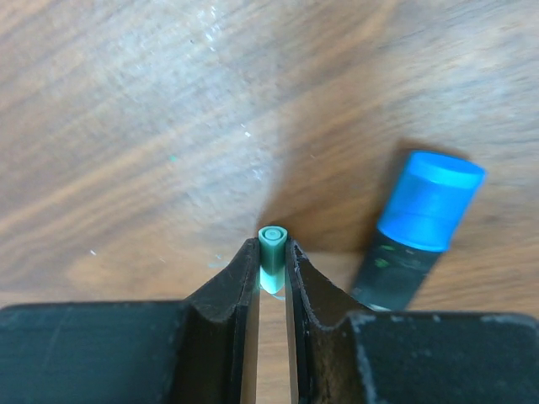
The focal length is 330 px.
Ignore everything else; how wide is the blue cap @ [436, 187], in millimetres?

Roughly 25 millimetres

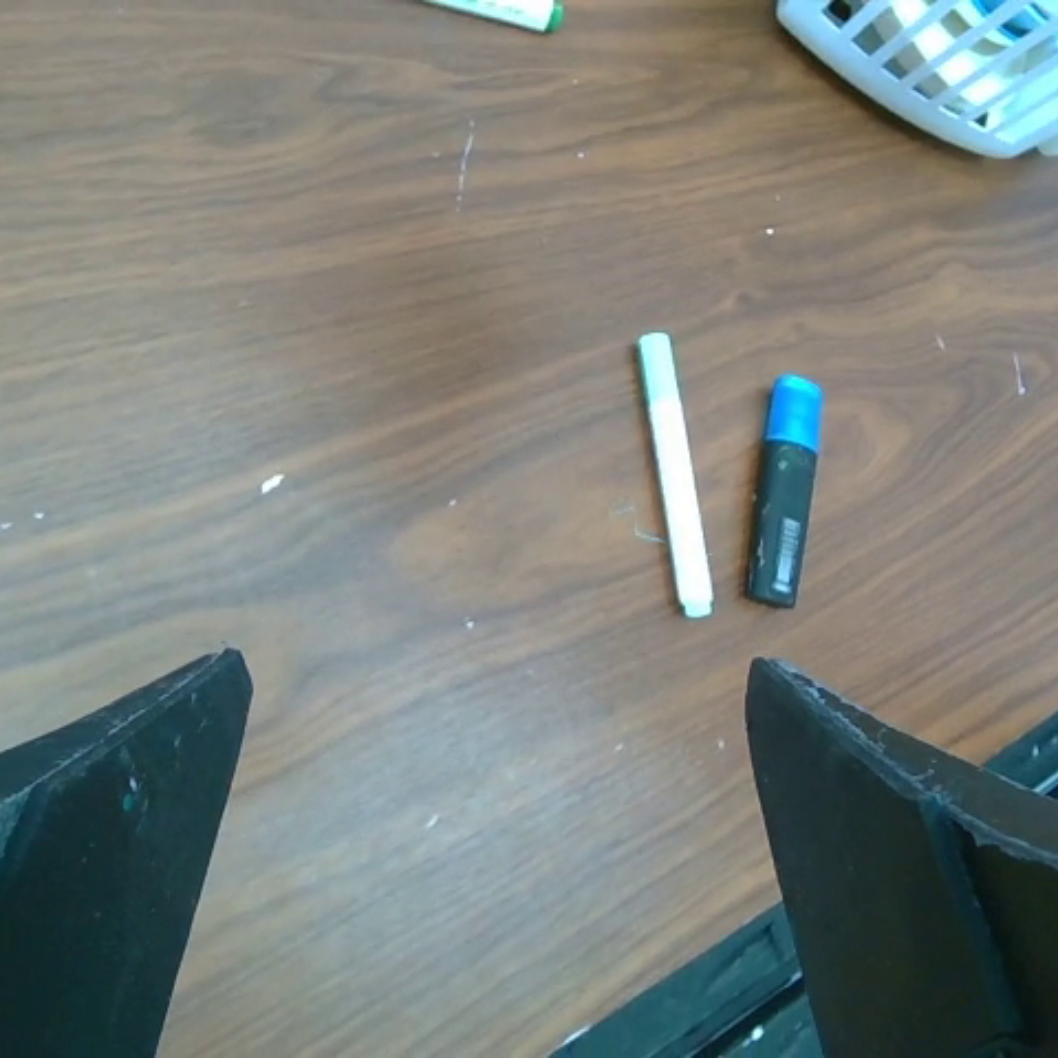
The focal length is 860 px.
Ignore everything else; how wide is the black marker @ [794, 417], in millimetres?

Roughly 26 millimetres

